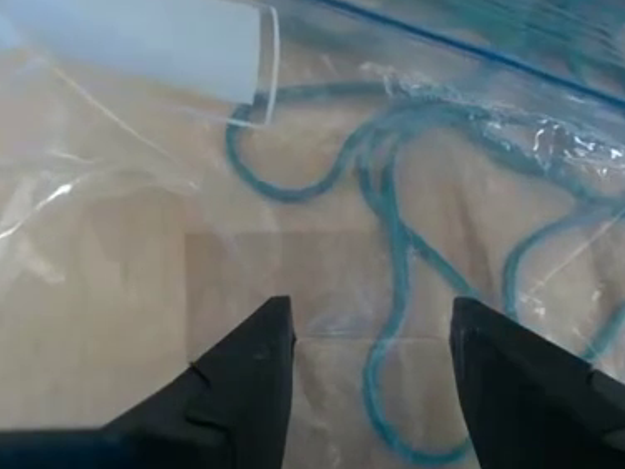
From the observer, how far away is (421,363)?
4.47 inches

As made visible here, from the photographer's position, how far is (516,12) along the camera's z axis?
0.158 metres

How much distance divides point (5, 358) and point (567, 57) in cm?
16.0

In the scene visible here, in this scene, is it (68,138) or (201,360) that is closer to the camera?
(201,360)

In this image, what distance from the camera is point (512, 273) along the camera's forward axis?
12.5cm

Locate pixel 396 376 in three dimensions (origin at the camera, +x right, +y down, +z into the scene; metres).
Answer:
(0.018, 0.030, 0.112)

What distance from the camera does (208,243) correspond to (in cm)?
11.7

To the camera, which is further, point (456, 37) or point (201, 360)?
point (456, 37)

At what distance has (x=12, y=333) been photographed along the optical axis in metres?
0.104

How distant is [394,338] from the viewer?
0.115m

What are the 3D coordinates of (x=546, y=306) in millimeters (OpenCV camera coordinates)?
(54, 17, 123)

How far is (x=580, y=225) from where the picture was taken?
0.134 meters

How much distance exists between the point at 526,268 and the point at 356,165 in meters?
0.047

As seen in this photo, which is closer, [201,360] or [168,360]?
[201,360]

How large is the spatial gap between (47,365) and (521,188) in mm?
114

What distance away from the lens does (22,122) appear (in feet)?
0.401
